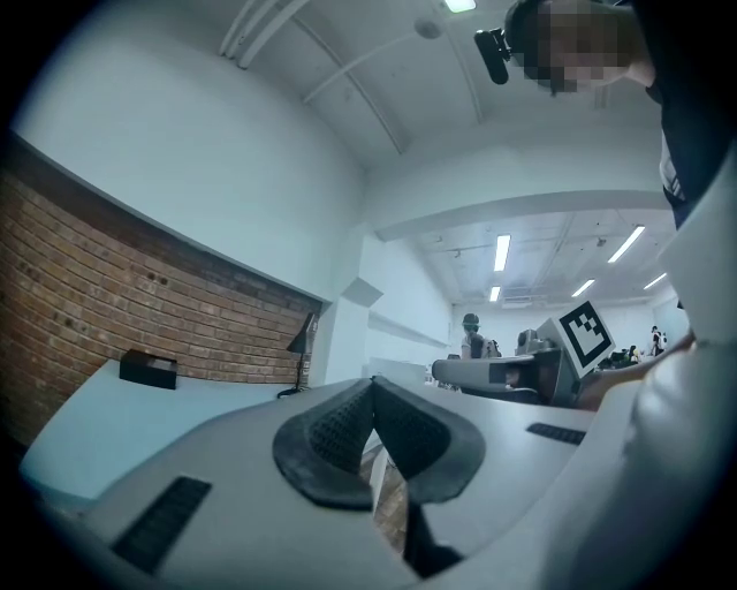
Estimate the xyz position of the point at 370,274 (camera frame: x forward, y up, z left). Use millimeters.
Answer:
(1438, 151, 0)

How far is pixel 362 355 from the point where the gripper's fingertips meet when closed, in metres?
1.48

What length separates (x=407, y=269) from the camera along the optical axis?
2.67 m

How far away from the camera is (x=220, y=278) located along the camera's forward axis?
80.3cm

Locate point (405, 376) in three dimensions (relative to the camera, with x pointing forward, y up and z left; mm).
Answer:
(1494, -769, -328)

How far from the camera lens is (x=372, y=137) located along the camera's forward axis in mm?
1497

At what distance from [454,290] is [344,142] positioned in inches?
181.94

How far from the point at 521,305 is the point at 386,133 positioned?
583.0cm

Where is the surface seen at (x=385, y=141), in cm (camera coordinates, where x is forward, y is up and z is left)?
(152.6, 164.3, -16.2)

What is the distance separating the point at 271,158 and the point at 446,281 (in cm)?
449.7

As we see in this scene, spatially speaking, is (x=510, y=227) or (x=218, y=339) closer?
(x=218, y=339)

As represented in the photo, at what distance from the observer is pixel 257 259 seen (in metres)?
0.88

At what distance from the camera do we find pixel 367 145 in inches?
62.69

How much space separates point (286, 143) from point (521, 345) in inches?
65.30

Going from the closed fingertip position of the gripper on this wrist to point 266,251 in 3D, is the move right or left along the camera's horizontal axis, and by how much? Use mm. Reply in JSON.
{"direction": "left", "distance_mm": 620}

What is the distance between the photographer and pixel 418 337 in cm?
321.3

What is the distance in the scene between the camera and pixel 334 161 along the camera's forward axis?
4.701 ft

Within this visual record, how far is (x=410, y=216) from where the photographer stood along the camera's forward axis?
53.70 inches

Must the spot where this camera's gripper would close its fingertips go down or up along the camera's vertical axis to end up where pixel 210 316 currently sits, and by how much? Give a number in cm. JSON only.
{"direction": "down", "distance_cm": 7.4}

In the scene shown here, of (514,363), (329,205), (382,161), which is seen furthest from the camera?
(382,161)

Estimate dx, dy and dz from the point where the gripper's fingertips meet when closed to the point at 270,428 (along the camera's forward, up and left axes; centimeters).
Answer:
(-6.1, 0.4, 4.4)

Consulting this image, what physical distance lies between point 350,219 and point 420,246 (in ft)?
6.46

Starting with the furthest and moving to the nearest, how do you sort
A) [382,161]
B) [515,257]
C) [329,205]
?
[515,257], [382,161], [329,205]

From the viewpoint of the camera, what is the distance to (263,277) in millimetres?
1027

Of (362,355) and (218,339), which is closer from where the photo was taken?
(218,339)

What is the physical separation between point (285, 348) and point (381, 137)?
7.226 ft

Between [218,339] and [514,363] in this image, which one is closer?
[514,363]
